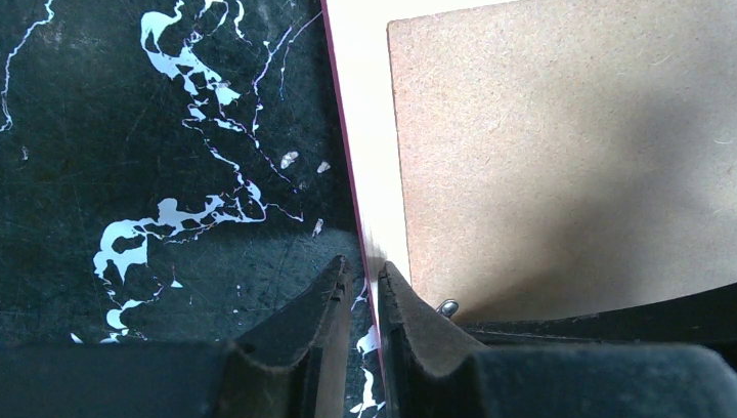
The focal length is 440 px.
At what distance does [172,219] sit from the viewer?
149mm

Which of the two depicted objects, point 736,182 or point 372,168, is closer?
point 372,168

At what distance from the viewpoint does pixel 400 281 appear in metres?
0.119

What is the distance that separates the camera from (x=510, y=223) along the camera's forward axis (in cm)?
16.2

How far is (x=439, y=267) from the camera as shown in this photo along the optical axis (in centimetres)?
16.6

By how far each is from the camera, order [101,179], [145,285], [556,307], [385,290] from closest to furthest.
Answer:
[385,290], [101,179], [145,285], [556,307]

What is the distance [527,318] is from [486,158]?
7.9cm

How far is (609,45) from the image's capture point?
0.452 ft

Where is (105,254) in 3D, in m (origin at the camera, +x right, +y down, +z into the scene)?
(-0.091, 0.016, 0.152)

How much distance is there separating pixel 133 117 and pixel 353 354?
13.1cm

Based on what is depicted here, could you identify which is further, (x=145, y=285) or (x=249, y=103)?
(x=145, y=285)

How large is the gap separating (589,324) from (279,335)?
11.1cm

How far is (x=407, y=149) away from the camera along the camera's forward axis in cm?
14.2

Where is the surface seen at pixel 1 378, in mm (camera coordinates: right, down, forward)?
(-27, 12, 32)

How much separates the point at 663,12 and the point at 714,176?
7.1cm

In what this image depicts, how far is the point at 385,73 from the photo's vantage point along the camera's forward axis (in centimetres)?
13.0

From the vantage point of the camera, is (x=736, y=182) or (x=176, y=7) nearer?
(x=176, y=7)

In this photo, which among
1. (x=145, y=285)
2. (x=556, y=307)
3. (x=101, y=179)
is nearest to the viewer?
(x=101, y=179)

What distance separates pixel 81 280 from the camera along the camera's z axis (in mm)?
155

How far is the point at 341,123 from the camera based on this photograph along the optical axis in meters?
0.139

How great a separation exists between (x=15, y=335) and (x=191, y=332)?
6.2cm

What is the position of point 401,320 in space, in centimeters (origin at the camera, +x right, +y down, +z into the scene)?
(0.7, 2.3, 9.1)

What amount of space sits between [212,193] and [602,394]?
0.136m
